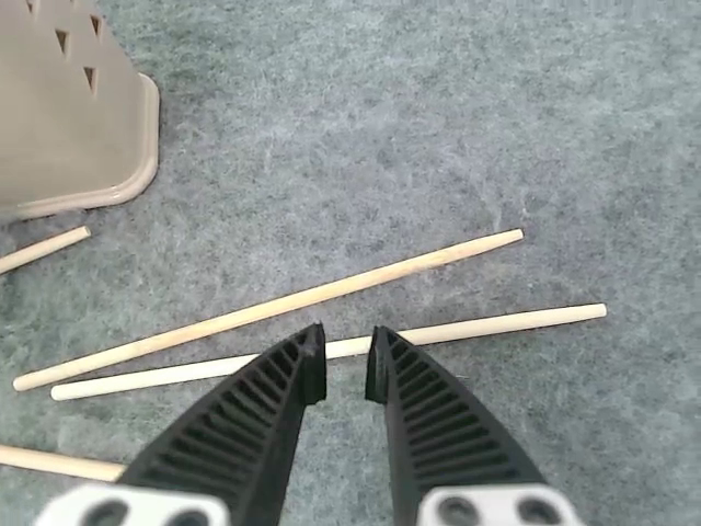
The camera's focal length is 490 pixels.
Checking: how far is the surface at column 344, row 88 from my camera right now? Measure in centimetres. 22.2 centimetres.
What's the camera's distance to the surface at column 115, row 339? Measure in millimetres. 184 millimetres.
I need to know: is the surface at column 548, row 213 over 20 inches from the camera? No.
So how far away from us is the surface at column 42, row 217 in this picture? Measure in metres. 0.208 metres.
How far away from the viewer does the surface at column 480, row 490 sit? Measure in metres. 0.076 metres.
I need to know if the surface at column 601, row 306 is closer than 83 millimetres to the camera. No.
